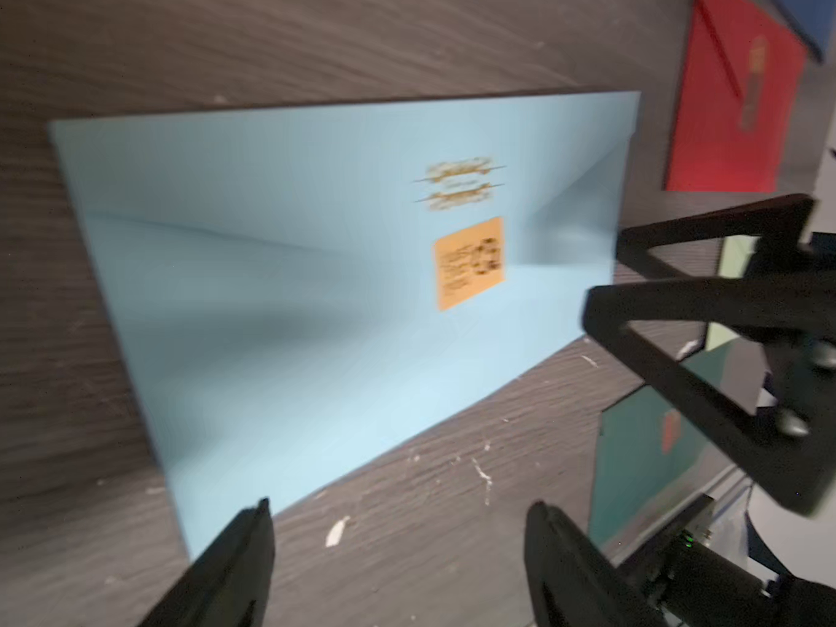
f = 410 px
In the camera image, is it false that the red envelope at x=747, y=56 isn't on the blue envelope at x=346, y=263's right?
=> yes
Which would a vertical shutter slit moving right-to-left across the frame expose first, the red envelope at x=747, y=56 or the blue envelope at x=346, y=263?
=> the red envelope
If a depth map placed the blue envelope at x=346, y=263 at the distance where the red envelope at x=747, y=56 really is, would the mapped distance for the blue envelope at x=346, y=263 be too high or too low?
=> too high
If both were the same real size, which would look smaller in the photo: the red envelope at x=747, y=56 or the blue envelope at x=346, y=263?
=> the red envelope
